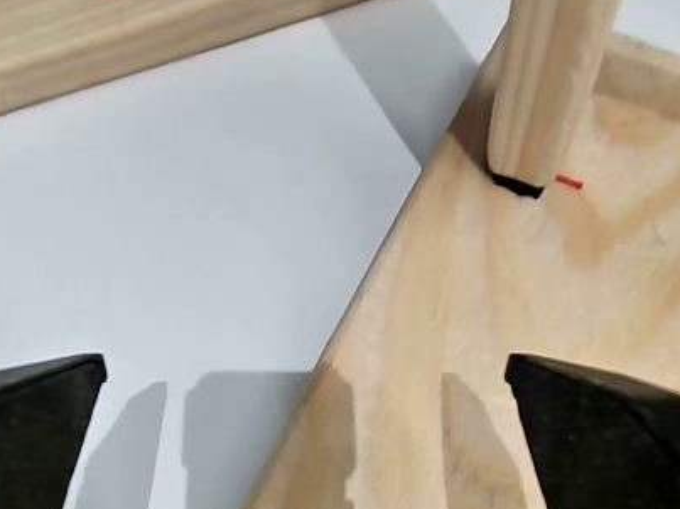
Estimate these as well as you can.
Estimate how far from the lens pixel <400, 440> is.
about 0.112 m
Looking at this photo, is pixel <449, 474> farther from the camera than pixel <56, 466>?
yes
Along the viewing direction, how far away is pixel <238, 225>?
about 0.165 m
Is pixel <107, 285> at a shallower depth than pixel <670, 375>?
no
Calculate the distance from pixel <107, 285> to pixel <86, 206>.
about 0.031 m
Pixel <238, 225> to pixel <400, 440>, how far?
about 0.087 m
